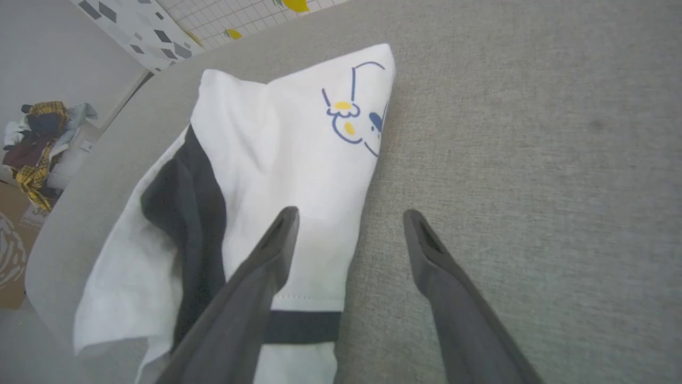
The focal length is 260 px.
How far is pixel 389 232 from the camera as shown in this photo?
0.469 ft

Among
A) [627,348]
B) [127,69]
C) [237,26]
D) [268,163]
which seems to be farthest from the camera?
[127,69]

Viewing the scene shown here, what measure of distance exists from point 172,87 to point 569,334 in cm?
54.2

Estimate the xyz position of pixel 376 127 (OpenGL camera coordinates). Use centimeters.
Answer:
(2.1, 3.6, -14.9)

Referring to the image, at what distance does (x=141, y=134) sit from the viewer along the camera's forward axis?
39.5 centimetres

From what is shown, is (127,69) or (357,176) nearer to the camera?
(357,176)

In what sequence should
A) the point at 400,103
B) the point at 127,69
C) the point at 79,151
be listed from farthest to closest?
the point at 127,69, the point at 79,151, the point at 400,103

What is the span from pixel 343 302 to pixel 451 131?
0.11 m

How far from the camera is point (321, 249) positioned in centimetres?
13.1

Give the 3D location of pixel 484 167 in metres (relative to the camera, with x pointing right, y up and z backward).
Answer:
(0.076, 0.012, -0.137)

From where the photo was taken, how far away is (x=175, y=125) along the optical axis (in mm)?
339

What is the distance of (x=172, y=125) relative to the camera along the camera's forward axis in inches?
13.59

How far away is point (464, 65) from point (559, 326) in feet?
0.51

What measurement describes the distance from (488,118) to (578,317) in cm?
10.4

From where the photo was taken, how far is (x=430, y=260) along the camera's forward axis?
0.268 ft

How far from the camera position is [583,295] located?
0.10 m

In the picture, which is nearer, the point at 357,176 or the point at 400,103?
the point at 357,176

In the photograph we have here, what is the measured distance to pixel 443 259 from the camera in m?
0.08

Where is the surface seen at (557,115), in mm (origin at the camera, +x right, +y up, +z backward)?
(113, 39, -134)

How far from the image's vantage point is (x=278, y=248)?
0.09 metres

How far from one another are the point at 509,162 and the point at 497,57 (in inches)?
3.09

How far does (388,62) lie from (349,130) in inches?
2.07
